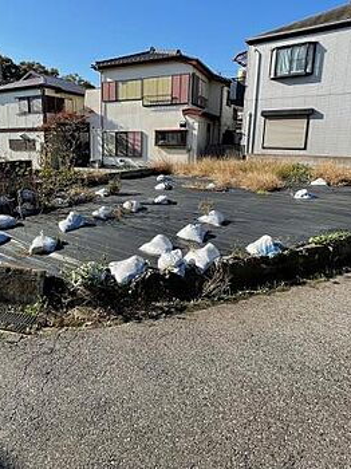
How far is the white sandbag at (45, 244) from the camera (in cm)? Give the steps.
Endpoints: (30, 244), (59, 244)
Real size ≈ 37.6 cm
Apparent size = 59 - 30 = 29 px
Focal length ≈ 330 px
Distance from the camera = focal length * real size / apparent size = 330 * 37.6 / 29 = 427.9 cm
